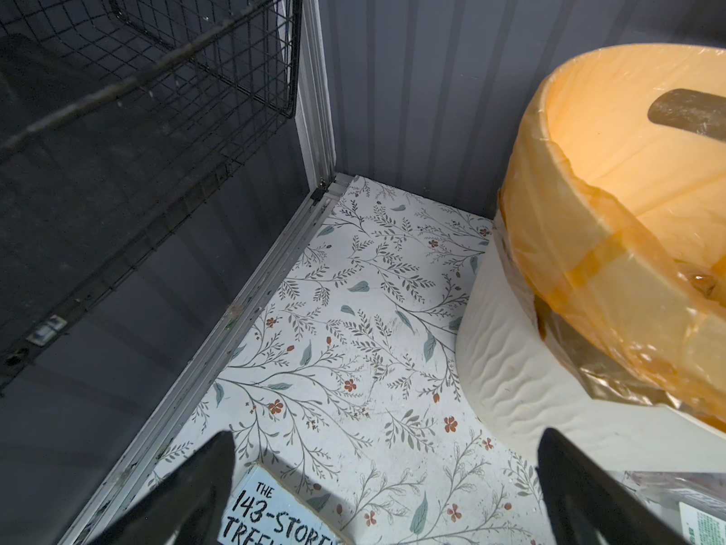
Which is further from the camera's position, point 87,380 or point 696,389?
point 87,380

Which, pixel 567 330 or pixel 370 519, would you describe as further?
pixel 370 519

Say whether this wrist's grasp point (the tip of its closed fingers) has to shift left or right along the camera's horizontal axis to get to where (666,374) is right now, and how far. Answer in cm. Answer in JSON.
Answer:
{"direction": "right", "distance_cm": 10.8}

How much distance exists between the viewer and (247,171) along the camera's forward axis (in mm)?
448

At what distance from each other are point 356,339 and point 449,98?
345 mm

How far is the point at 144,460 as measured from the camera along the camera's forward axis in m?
0.368

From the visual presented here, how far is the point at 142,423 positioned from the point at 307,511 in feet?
0.843

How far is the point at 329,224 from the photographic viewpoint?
52.5cm

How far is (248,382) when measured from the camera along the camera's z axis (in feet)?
1.284

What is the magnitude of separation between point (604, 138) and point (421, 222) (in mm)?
289

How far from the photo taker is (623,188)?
11.32 inches

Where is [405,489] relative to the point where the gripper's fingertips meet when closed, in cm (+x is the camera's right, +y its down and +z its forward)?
(3.9, 16.7, 23.0)

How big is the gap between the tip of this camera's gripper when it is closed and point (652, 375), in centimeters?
11.0

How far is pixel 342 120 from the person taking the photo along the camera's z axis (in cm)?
53.7

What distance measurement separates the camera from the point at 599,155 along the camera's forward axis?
0.272 m

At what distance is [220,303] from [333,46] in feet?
1.291

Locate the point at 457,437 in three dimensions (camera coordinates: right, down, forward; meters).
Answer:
(0.111, 0.179, 0.349)

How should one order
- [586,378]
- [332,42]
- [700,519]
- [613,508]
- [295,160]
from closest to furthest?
[613,508] → [586,378] → [700,519] → [332,42] → [295,160]

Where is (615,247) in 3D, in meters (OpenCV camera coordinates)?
(0.101, -0.009, 0.115)

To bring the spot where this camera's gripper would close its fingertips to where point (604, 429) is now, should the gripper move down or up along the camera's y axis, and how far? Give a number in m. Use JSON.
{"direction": "down", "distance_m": 0.044}

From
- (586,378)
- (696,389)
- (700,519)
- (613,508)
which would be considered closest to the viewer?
(613,508)

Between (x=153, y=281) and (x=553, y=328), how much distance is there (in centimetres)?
39.4

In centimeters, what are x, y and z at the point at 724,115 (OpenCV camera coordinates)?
(29.2, -11.9, 22.5)

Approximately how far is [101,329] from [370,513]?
32.4 centimetres

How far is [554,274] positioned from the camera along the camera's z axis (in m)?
0.140

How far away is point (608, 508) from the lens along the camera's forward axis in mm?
62

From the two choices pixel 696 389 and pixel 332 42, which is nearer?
pixel 696 389
